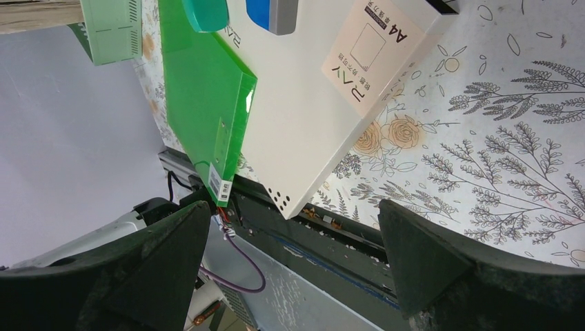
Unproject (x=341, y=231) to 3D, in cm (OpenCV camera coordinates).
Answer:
(6.0, 8.2, 39.3)

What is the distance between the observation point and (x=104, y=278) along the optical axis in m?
0.068

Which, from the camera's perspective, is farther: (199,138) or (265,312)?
(265,312)

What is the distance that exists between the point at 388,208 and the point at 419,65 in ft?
0.428

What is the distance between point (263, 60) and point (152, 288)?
0.275 metres

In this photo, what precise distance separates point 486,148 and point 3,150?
85.8 centimetres

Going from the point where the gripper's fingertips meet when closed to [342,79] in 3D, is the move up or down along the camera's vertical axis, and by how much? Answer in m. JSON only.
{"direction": "up", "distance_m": 0.092}

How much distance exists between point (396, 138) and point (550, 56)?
11.3 cm

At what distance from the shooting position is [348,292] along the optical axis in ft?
1.339

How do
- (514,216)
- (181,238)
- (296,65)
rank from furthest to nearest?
(296,65) → (514,216) → (181,238)

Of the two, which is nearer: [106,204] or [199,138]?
[199,138]

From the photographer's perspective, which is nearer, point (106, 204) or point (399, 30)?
point (399, 30)

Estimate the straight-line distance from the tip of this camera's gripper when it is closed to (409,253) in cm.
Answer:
6.0

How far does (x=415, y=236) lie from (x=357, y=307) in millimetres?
353

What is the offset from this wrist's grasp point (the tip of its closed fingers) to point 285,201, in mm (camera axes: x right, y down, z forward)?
(-13, 24, 247)

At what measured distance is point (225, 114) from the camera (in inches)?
16.37

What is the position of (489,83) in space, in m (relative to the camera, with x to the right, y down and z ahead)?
(0.122, -0.054, 0.186)

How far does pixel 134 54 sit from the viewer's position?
0.588 meters

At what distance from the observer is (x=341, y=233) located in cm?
39.2

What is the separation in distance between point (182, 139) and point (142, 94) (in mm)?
274

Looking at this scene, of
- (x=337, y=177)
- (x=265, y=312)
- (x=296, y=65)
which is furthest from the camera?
(x=265, y=312)

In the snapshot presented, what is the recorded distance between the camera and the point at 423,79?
21.5cm

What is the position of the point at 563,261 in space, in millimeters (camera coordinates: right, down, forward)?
(181, 63, 199)

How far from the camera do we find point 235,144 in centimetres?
43.8

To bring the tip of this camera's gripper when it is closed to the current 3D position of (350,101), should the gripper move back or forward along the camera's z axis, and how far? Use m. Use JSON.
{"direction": "forward", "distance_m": 0.099}

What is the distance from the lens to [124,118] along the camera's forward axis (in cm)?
76.8

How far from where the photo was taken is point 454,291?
0.079m
